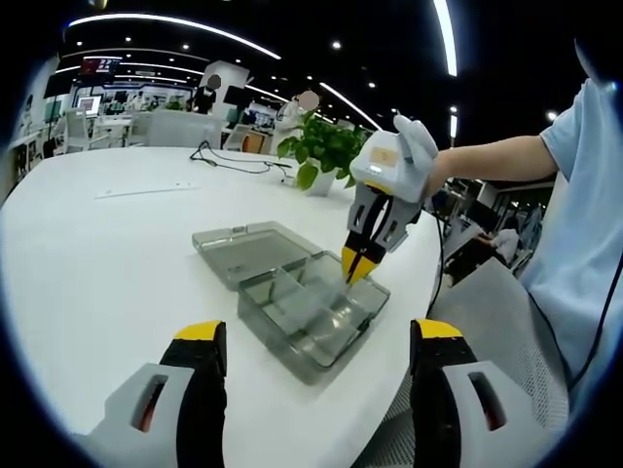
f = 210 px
(1) At what distance from the camera does the surface at 415,305 appear? (Unit: cm) A rough figure will do.
Solution: Approx. 34 centimeters
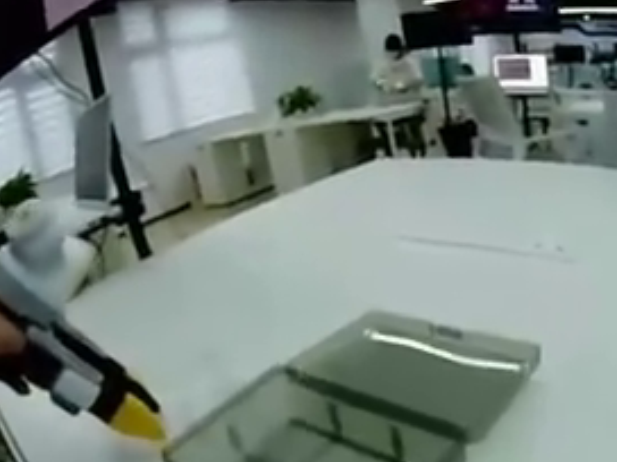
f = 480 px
(2) At what distance from the camera does the surface at 286,433 appear? (Unit: cm) A rough figure will do.
Solution: Approx. 34 centimeters
